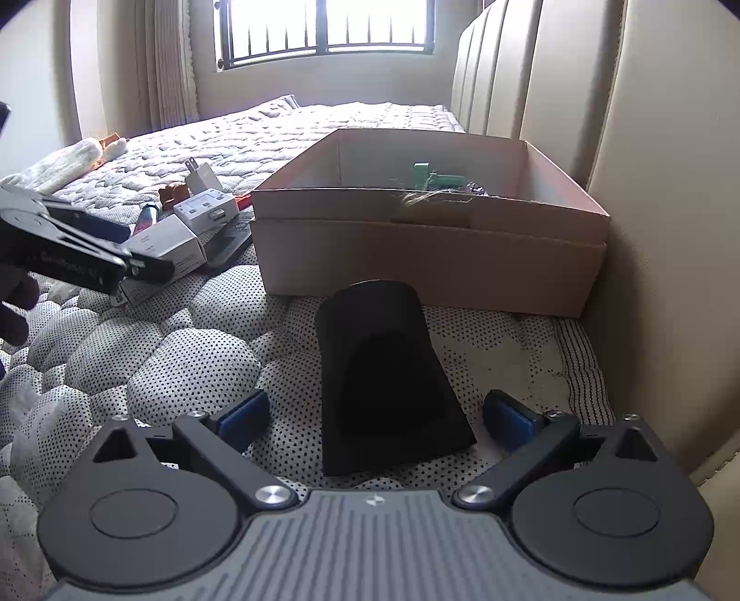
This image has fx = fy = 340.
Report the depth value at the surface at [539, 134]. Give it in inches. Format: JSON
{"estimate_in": 10.7}

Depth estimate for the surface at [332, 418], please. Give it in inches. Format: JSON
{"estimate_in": 4.7}

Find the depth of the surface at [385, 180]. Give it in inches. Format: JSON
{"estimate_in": 13.4}

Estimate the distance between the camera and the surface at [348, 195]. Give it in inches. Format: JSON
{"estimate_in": 6.5}

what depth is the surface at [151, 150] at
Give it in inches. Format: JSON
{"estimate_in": 27.4}

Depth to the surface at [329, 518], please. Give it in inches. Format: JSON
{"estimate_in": 2.0}

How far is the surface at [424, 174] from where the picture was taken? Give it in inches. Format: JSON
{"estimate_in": 10.9}

